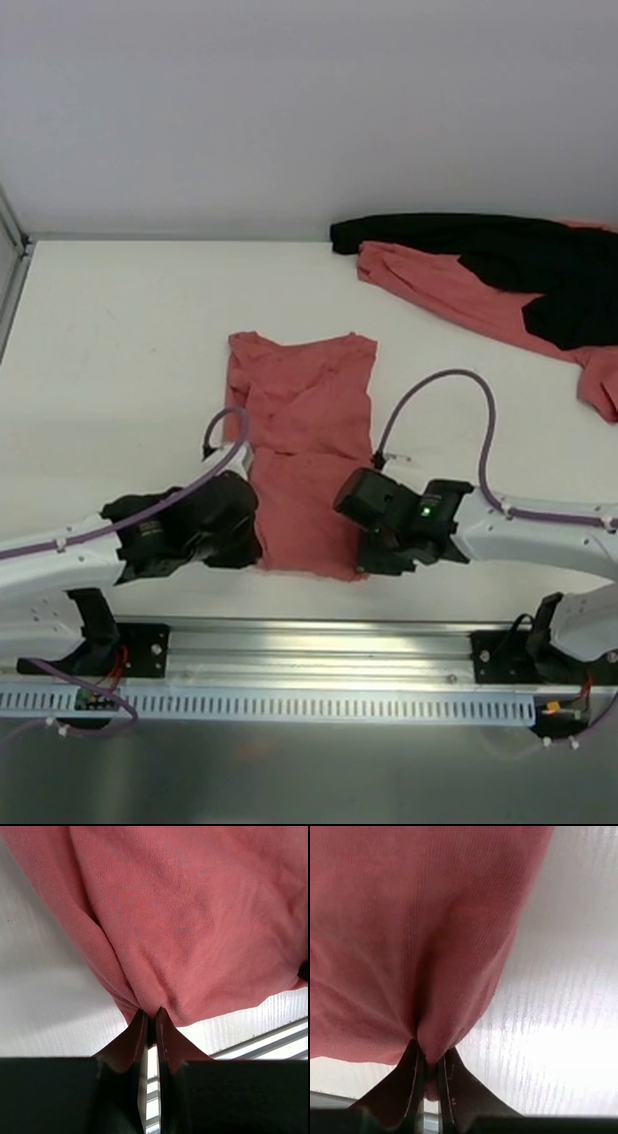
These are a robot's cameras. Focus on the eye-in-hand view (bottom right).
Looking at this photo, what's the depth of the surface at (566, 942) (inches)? 5.4 inches
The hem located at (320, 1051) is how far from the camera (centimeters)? 16.7 centimeters
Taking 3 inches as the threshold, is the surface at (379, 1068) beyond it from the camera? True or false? true
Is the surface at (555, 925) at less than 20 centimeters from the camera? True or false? true
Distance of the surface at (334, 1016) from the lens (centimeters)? 15.7 centimeters
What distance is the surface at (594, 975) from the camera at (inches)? 5.6 inches
